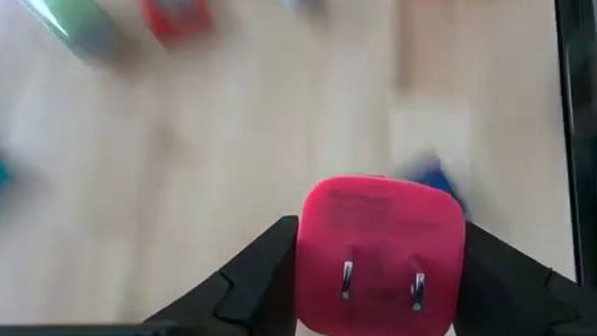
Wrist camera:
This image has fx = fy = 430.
what depth is the pink plug block seen at 380,260 at
Report lengths in mm.
about 87 mm
what depth is point 557,67 at
Report lengths in mm.
about 236 mm
what depth is point 139,203 at
Report lengths in mm.
about 235 mm
what depth is point 69,264 at
Report lengths in mm.
about 229 mm
what depth is point 458,238 at
Report lengths in mm.
about 84 mm
what depth is point 372,271 at
Report lengths in mm.
about 87 mm
Does point 573,300 fall at a range of less than 25 mm from the camera?
no
Give me the range from the camera to point 419,37. Report lengths in mm.
about 247 mm
